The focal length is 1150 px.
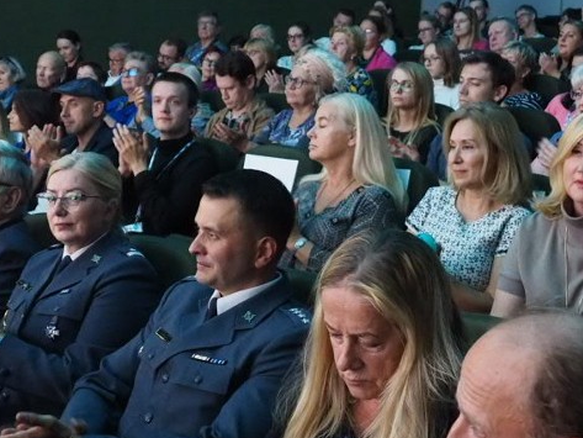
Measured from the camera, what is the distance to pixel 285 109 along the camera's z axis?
22.0 feet

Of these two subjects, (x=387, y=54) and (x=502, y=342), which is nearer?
(x=502, y=342)

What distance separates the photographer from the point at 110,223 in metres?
3.28

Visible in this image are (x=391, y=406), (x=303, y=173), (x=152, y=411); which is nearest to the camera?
(x=391, y=406)

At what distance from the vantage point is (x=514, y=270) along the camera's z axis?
3051mm

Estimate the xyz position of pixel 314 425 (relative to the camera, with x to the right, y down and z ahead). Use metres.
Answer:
(0.04, 0.38, 2.11)

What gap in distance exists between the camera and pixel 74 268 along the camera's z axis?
10.2 feet

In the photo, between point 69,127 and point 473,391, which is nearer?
point 473,391

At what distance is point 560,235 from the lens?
297 cm

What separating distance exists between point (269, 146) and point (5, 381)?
1.77 meters

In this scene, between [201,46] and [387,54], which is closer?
[387,54]

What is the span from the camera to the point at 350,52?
823 cm

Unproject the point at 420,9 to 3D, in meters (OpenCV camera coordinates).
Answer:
(1.56, -2.53, 13.92)

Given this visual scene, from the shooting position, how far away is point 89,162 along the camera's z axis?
3.26 m

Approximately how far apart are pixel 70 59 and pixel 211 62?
218 cm

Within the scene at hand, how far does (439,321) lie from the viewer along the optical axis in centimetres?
205

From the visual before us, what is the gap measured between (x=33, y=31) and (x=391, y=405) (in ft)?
32.9

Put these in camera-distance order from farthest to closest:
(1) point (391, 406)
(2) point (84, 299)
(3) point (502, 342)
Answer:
(2) point (84, 299), (1) point (391, 406), (3) point (502, 342)

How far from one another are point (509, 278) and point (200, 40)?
8.78 m

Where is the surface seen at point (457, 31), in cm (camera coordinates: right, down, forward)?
(141, -159, 975)

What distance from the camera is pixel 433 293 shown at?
207 cm

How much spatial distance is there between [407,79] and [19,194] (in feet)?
7.52

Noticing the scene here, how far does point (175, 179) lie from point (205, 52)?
209 inches
